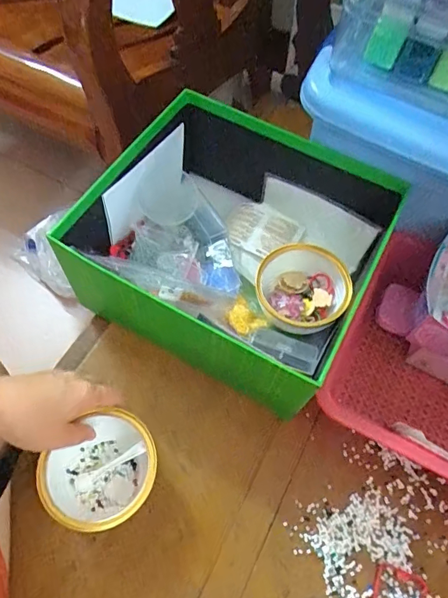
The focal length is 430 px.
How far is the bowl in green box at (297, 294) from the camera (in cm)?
47.1
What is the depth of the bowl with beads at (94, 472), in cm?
39.7
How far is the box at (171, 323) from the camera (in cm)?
47.0
